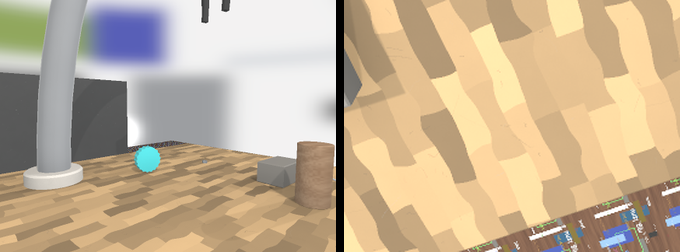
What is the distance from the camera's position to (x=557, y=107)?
42.6 cm

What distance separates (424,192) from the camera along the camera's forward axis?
456 mm

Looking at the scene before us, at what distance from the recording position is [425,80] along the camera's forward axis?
41.9 cm

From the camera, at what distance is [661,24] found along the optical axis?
401mm

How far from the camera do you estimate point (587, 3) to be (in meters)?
0.396

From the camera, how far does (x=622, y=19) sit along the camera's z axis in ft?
1.311

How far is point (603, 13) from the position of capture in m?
0.398
